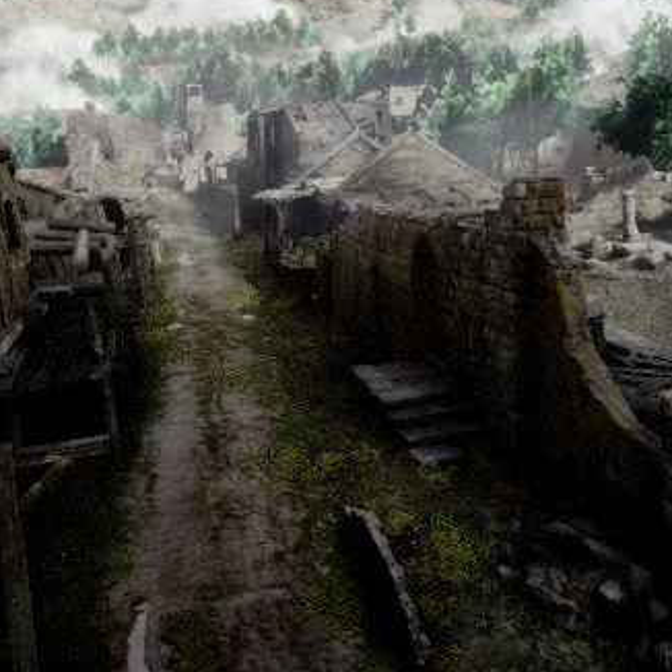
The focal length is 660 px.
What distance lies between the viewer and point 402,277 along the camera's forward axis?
73.3ft

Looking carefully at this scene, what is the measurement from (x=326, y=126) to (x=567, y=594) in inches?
1714

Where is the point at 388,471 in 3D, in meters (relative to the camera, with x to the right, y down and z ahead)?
(1.17, 3.12, 17.25)

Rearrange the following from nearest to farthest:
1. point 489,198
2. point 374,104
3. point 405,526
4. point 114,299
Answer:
1. point 405,526
2. point 114,299
3. point 489,198
4. point 374,104

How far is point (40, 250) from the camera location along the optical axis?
18.2 meters

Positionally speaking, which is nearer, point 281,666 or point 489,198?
point 281,666

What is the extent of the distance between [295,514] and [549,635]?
5253mm

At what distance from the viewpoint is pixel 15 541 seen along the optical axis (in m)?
8.94

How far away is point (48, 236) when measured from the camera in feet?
66.2

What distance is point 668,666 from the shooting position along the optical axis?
11.5 m

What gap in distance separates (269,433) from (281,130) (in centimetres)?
4210

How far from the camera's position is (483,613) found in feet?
42.3

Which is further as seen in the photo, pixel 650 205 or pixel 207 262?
pixel 207 262

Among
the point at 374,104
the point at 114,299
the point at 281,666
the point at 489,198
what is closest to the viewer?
the point at 281,666

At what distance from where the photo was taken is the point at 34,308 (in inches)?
427

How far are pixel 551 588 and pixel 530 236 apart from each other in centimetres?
710

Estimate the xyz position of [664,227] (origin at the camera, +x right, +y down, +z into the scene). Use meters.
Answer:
(15.73, -5.54, 33.59)

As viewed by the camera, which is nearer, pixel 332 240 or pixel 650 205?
pixel 332 240

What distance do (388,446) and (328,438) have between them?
1.60 m

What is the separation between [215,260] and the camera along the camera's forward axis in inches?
1794

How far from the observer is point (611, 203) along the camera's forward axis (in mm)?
33599

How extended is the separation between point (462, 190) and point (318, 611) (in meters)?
26.4

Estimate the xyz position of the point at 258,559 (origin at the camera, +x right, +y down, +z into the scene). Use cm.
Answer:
(-161, 424, 1386)
